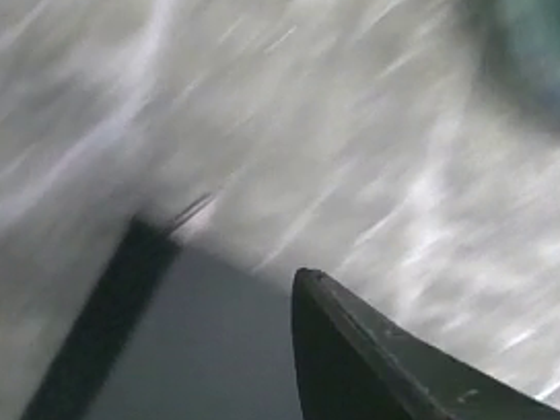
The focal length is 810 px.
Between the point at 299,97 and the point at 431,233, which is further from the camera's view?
the point at 431,233

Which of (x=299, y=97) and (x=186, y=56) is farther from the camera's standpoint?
(x=299, y=97)

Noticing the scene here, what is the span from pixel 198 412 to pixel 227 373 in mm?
12

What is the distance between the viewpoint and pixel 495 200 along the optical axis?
28.9 cm

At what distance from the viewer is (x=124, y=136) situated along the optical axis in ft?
0.65

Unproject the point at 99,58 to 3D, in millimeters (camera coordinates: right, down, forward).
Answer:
(-43, -36, 188)

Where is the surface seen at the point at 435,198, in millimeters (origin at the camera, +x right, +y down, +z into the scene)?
(49, -4, 272)

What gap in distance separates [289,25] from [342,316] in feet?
0.39

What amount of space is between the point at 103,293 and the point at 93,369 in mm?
20

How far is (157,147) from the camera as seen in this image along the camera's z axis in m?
0.20

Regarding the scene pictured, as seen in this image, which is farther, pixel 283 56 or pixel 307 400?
pixel 283 56

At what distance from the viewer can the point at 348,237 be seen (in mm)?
254

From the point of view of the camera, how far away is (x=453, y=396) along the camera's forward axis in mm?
91

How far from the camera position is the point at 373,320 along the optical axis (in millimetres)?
118

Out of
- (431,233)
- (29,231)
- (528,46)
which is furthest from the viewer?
(431,233)

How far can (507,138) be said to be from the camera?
0.28m

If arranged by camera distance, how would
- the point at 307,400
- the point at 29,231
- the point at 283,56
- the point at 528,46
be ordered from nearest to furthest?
the point at 307,400 → the point at 29,231 → the point at 283,56 → the point at 528,46

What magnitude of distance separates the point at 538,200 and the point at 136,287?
0.17m

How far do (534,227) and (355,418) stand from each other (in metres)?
0.22

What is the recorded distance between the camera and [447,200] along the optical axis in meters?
0.28

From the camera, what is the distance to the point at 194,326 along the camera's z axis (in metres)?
0.20

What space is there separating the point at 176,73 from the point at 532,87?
119 mm

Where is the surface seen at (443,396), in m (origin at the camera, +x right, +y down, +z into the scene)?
(0.017, 0.020, 0.091)
